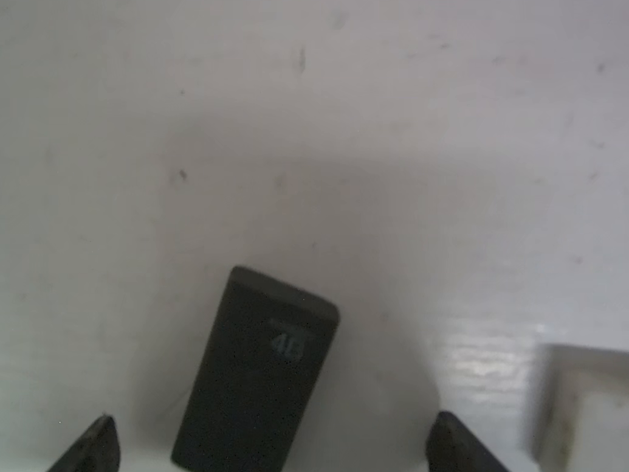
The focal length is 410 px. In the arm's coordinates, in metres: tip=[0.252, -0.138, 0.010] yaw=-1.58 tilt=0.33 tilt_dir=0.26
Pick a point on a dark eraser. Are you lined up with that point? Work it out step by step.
Dark eraser: pixel (271, 335)
Where the gripper would land: (275, 437)
Error right in the image ~ 0.000 m
Error up in the image ~ 0.026 m
Image right, in the arm's axes = (cos(yaw), sin(yaw)) = (cos(-1.58), sin(-1.58)) = (-0.009, -1.000)
Image up, in the arm's axes = (-sin(yaw), cos(yaw)) = (1.000, -0.009)
Move = error right * image right + error up * image up = 0.000 * (-0.009, -1.000) + 0.026 * (1.000, -0.009) = (0.026, 0.000) m
New position = tip + move = (0.252, -0.138) + (0.026, 0.000) = (0.278, -0.138) m
Distance to move = sqrt(0.026**2 + 0.000**2) = 0.026 m
Lined up (within 0.02 m)? 0.026 >= 0.02, so no
